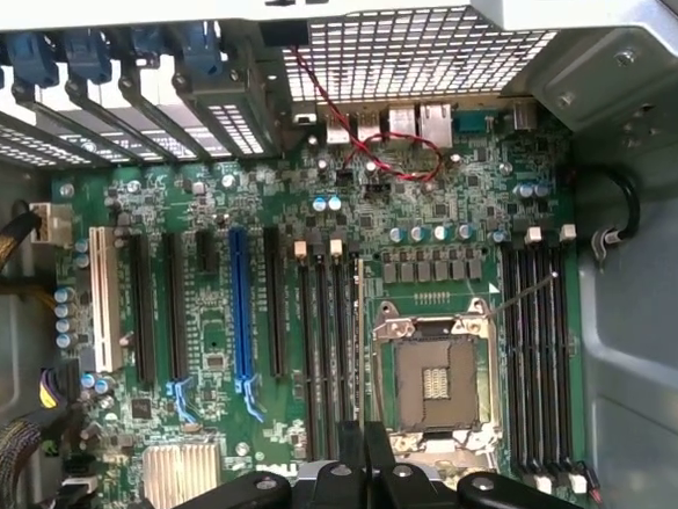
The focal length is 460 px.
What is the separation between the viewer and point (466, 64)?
0.210 m

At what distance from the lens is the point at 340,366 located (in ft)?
0.911

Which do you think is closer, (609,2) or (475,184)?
(609,2)

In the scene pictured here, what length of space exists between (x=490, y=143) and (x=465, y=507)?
237 millimetres

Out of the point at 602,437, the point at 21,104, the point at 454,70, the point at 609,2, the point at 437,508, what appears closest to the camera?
the point at 437,508

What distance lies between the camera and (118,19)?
0.129 m

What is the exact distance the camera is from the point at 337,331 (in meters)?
0.278

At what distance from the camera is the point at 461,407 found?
279mm

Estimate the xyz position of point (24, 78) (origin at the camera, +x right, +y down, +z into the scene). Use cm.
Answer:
(-11.4, -6.4, 16.2)

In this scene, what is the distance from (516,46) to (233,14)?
12.2 centimetres

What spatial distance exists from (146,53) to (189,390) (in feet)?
0.635

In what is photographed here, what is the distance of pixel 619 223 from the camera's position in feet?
0.807

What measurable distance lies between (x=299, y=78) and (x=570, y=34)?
114 mm

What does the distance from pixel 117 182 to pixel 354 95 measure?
15.5 centimetres

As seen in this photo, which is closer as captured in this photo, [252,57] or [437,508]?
[437,508]

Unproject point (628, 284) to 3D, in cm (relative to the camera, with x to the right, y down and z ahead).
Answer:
(15.4, 1.6, 24.4)

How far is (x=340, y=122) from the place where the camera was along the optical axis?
0.872 feet

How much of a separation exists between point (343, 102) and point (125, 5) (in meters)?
0.134

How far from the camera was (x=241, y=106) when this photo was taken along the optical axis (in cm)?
18.8

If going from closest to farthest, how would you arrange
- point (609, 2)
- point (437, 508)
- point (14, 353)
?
point (437, 508)
point (609, 2)
point (14, 353)

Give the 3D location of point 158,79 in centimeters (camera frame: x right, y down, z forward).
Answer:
(-6.9, -6.7, 17.2)

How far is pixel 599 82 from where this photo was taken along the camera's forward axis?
19.1cm
